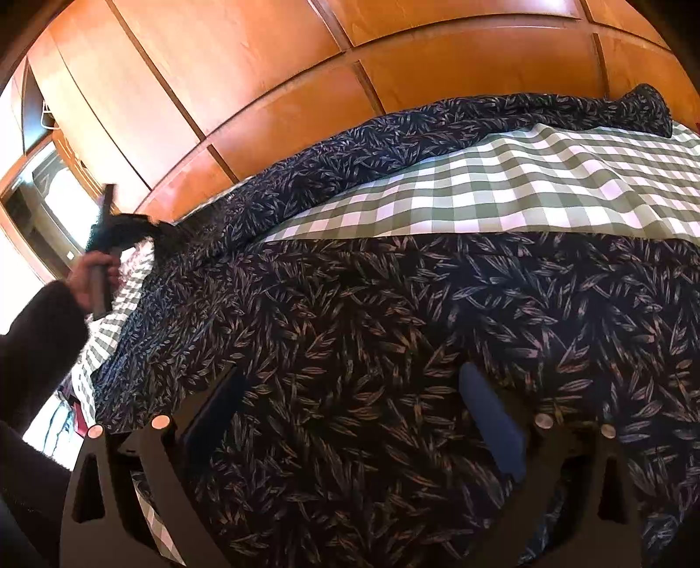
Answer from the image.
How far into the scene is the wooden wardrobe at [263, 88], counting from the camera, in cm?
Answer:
35.9
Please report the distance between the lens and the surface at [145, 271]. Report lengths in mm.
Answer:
435
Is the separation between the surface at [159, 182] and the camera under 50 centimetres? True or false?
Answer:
false
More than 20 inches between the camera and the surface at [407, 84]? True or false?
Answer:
false
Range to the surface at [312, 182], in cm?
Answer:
23.8
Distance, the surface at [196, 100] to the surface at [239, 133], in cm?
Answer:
13.9
